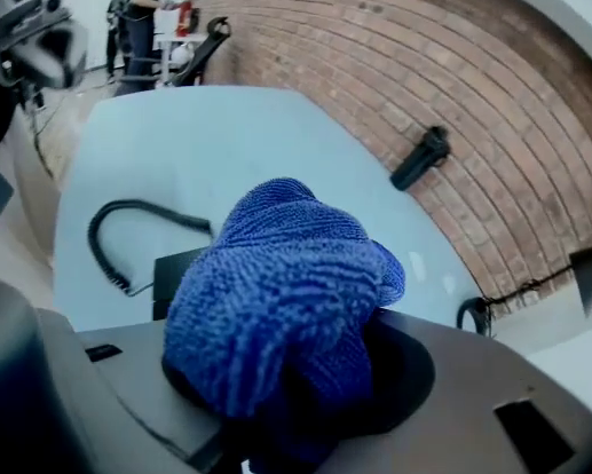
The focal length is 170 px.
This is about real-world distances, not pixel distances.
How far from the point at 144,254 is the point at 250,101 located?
0.524 m

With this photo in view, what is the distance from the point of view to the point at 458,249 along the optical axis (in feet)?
1.402

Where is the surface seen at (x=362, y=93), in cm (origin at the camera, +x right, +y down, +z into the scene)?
(23.0, -48.9, 45.0)

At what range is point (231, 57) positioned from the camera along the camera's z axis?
0.910m

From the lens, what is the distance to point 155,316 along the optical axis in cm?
14.2

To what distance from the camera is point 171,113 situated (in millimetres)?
302

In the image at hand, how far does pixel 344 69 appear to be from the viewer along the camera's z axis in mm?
446

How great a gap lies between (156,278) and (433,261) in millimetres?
532

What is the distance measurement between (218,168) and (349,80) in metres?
0.580

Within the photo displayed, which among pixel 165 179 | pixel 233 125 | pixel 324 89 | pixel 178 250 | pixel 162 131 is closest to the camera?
pixel 178 250

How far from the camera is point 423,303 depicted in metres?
0.295

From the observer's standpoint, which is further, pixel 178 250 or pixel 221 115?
pixel 221 115

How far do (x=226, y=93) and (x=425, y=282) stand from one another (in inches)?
30.21

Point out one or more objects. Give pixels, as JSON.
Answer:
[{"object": "bunched blue cloth", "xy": [276, 290]}]

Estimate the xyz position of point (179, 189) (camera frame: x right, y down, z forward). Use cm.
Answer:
(-18.2, -6.9, 23.3)

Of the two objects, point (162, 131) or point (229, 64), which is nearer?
point (162, 131)

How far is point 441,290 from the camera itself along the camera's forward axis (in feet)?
1.089

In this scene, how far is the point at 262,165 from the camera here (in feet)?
1.046
